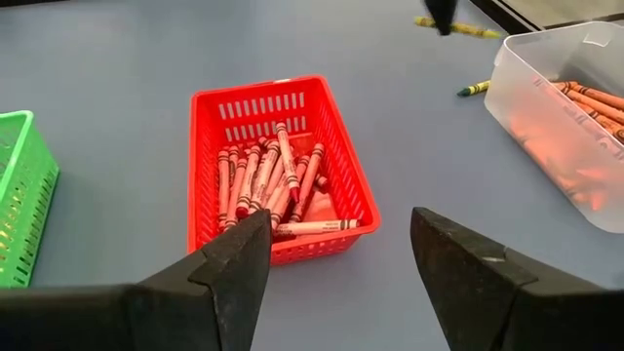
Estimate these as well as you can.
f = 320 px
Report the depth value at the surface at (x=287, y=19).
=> 449 millimetres
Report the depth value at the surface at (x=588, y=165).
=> 234 millimetres
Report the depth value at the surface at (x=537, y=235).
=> 243 millimetres
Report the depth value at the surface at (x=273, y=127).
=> 289 millimetres
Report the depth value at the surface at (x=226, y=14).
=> 462 millimetres
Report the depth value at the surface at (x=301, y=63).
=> 382 millimetres
